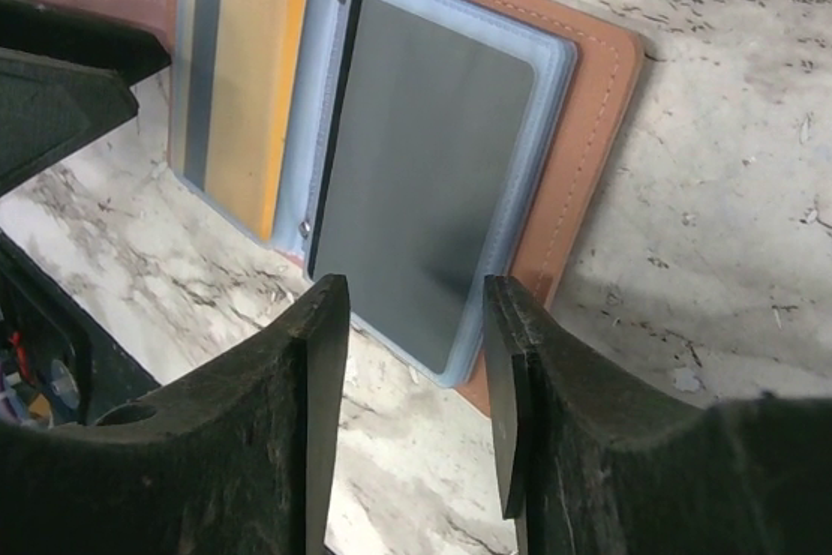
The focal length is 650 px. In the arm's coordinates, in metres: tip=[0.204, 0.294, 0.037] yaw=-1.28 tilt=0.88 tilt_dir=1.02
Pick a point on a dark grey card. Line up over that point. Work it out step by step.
Dark grey card: pixel (420, 174)
Spot straight below the gripper: (453, 271)
Offset right in the picture ≈ -0.010 m
Offset up in the picture ≈ 0.023 m
Picture right, in the arm's axes = (cos(yaw), sin(yaw)) = (cos(-1.28), sin(-1.28)) = (0.287, -0.958)
Picture up, in the arm's axes = (-sin(yaw), cos(yaw)) = (0.958, 0.287)
Move = offset right × picture right + offset up × picture up = -0.010 × (0.287, -0.958) + 0.023 × (0.958, 0.287) = (0.019, 0.016) m
Goal = tip + move = (0.204, 0.294) + (0.019, 0.016) = (0.223, 0.310) m
Distance to move = √(0.019² + 0.016²) = 0.025 m
Lined up to begin with (within 0.02 m)? 0.025 ≥ 0.02, so no
